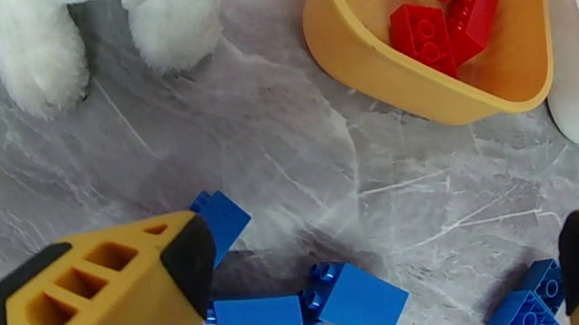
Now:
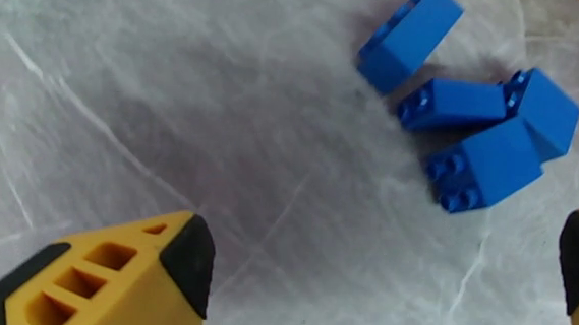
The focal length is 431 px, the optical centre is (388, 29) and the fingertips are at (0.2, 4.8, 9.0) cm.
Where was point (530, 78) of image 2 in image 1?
[340, 273]
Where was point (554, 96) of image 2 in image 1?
[369, 289]
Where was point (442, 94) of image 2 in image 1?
[223, 317]
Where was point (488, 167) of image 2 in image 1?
out of view
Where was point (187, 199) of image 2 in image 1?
out of view
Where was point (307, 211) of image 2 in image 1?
out of view
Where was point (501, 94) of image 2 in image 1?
[297, 304]
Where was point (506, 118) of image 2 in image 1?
out of view
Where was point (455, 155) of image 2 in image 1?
out of view
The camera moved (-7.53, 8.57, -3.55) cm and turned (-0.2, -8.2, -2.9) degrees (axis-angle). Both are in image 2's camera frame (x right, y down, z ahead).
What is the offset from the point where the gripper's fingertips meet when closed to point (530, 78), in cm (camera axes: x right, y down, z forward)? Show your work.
Match in image 1: (340, 273)
Lens distortion: too large to triangulate
Depth by eye: about 20.5 cm
Right of the camera: about 7.1 cm
Down from the camera: about 2.4 cm
Offset = (right, down, depth) - fingertips = (7.1, 2.4, 20.5) - (0.2, 4.8, 9.0) = (6.9, -2.4, 11.5) cm
Between the fingers? no
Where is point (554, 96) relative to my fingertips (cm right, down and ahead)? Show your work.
Match in image 1: (369, 289)
Lens distortion: too large to triangulate
Depth by eye: about 20.7 cm
Right of the camera: about 8.5 cm
Down from the camera: about 3.5 cm
Offset = (right, down, depth) - fingertips = (8.5, 3.5, 20.7) - (0.2, 4.8, 9.0) = (8.3, -1.3, 11.7) cm
Between the fingers? no
